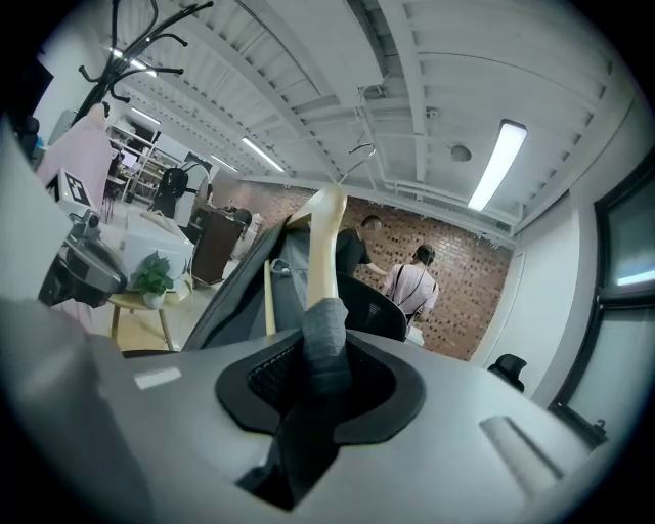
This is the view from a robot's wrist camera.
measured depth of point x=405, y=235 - 232.1 cm
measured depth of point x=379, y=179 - 252.8 cm
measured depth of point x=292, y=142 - 276.7 cm
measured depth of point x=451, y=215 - 194.7 cm
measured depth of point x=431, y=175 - 186.4 cm
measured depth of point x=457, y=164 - 139.6 cm
